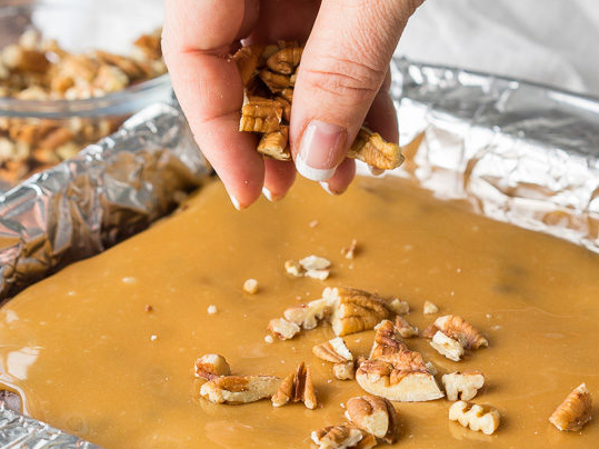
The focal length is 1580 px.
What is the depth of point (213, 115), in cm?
44.8
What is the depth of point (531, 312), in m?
0.457
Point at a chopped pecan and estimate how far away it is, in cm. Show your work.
Location: (396, 369)
Edges: (372, 346), (429, 400)
Span in the image = √((429 − 372)² + (400 − 346)²) = 79 px
Physical span ≈ 2.1 cm
Distance from the camera = focal length × physical span ÷ span in the image = 1580 × 2.1 ÷ 79 = 42.0 cm
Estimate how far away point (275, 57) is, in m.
0.455
